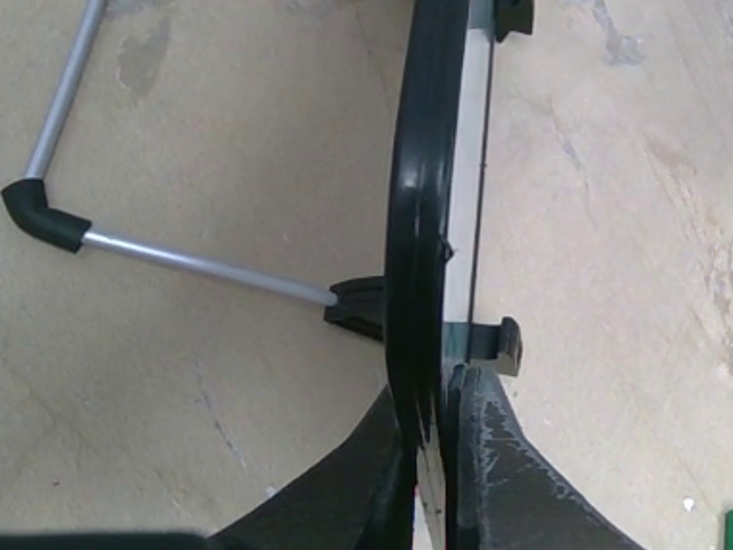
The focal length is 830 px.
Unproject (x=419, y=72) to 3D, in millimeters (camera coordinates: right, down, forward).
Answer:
(6, -20, 83)

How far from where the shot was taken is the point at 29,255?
0.835ft

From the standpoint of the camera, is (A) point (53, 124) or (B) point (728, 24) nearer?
(A) point (53, 124)

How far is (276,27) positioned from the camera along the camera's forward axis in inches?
12.52

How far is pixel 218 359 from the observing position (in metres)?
0.269

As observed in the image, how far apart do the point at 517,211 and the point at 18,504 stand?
209 mm

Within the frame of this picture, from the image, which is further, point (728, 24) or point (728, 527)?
point (728, 24)

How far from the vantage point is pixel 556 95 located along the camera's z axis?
0.380 metres

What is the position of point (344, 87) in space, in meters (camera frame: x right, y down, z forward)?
(-0.007, -0.072, 0.323)

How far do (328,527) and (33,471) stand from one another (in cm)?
17.8

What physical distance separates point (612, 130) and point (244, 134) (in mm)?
188

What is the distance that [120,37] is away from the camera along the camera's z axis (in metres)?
0.289

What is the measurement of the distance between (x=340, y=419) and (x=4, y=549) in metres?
0.247

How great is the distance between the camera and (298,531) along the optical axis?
0.082 meters

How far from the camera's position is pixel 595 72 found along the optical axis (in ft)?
1.307

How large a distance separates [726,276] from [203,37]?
270 mm

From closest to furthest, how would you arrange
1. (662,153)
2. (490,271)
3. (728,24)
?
(490,271) → (662,153) → (728,24)

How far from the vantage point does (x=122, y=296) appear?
0.263m

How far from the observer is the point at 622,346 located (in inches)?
13.78

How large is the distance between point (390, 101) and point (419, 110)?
25.6cm

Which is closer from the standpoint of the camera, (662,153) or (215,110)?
(215,110)

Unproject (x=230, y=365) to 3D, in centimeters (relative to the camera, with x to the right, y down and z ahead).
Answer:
(-4.1, 2.8, 27.1)

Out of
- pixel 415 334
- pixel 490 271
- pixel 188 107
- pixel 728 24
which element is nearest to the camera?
pixel 415 334
